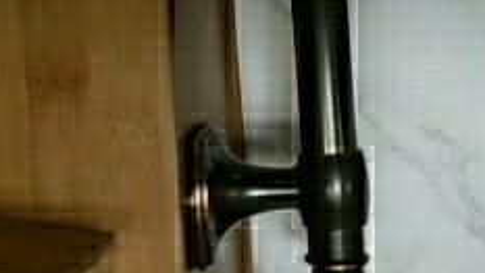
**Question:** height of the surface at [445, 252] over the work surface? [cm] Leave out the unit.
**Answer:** 0.0

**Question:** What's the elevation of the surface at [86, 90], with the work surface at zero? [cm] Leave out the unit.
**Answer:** 12.8

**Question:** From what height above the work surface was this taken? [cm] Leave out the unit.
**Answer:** 32.5

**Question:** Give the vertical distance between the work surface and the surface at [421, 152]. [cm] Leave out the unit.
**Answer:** 0.0

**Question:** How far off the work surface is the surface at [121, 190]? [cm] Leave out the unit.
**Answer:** 12.9

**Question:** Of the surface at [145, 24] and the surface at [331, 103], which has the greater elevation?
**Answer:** surface at [145, 24]

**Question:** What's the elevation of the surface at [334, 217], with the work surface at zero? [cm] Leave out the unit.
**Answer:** 8.5

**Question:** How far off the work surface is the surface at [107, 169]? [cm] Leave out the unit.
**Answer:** 12.9

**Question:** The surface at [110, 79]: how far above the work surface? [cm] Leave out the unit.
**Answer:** 12.8

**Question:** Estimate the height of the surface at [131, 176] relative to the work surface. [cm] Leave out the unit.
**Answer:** 12.9

